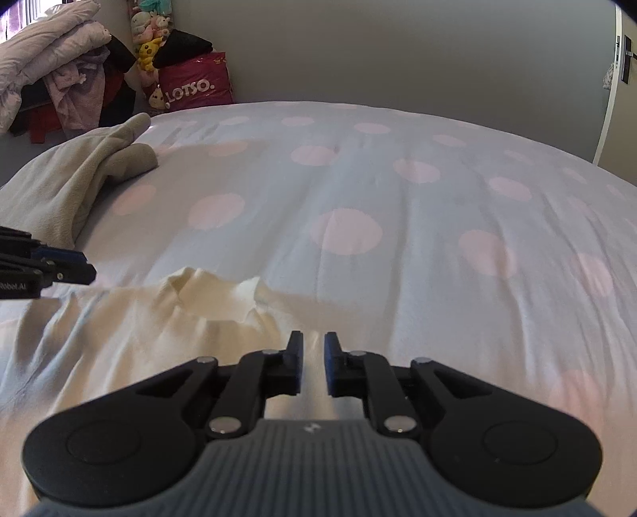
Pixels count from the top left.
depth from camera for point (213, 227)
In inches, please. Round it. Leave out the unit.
12
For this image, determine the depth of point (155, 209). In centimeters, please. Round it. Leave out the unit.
34
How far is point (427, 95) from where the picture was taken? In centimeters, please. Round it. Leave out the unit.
116
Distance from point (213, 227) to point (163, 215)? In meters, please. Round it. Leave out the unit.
0.08
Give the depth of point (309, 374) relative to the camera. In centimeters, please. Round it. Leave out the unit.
18
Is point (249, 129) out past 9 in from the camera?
yes
